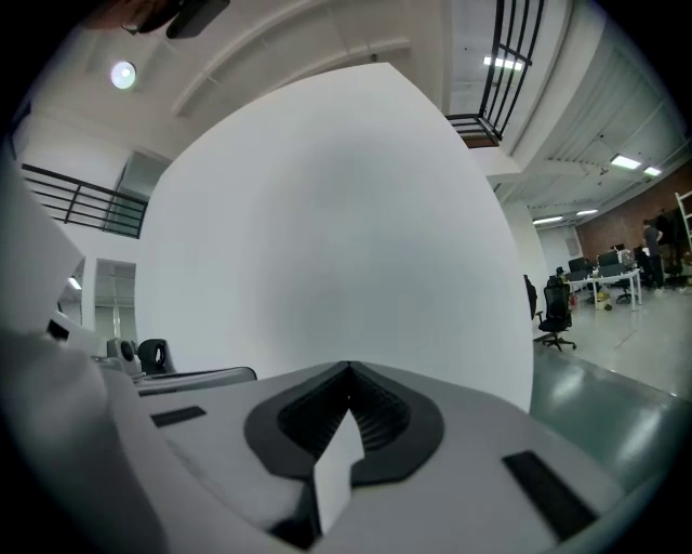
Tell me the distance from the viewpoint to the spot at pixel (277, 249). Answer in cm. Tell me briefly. Estimated at 33.5 cm.
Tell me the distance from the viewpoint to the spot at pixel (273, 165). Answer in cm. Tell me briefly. Estimated at 37.5 cm.
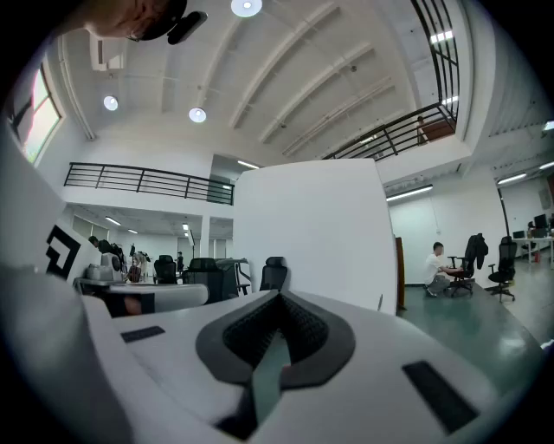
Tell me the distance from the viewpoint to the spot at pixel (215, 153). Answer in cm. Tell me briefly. Estimated at 441.2 cm.
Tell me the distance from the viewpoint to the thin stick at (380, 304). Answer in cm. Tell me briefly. Estimated at 82.8 cm.
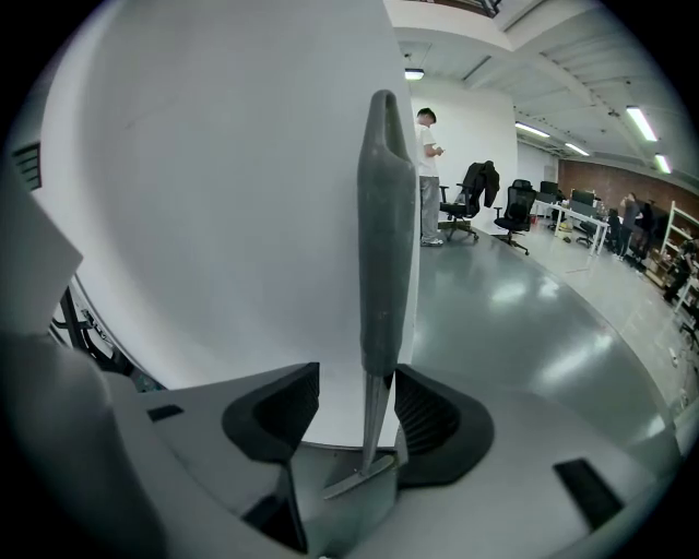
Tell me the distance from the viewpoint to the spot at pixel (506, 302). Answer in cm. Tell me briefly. Estimated at 95.9 cm.
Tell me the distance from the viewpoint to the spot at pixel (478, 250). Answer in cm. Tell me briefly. Estimated at 168.6 cm.
